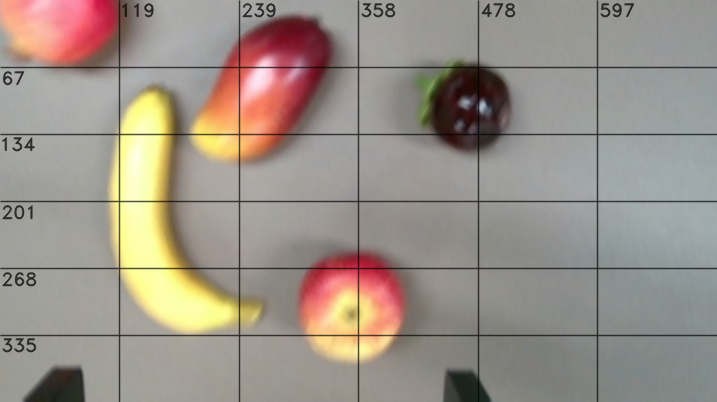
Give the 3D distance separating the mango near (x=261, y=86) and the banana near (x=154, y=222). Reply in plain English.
It comes to 128 mm.
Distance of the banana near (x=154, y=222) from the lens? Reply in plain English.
447 mm from the camera.
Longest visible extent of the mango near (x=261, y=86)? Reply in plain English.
115 mm or so.
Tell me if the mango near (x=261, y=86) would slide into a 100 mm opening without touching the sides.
Yes
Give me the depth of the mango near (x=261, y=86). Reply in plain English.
Looks like 415 mm.
